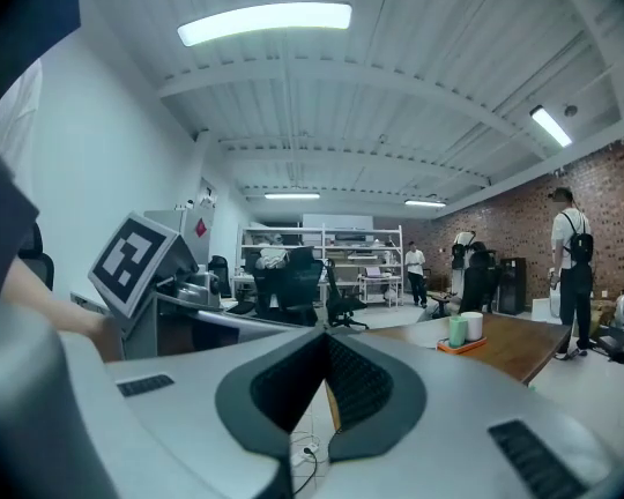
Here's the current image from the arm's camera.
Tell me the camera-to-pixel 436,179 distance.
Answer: It's roughly 3.02m from the lens.
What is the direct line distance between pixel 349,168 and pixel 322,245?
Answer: roughly 1.66m
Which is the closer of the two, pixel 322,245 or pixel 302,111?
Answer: Pixel 302,111 is in front.
